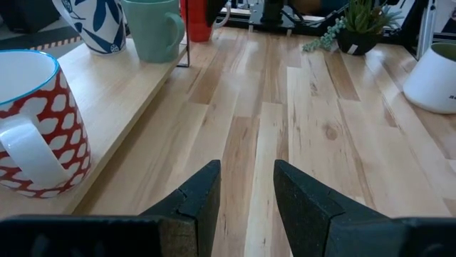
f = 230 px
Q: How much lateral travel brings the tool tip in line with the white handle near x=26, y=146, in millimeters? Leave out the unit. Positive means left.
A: +133
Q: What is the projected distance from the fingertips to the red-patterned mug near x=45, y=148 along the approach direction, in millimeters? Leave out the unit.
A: 35
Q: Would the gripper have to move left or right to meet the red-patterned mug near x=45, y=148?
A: left
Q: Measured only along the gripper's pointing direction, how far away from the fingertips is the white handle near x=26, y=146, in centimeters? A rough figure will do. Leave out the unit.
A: 3
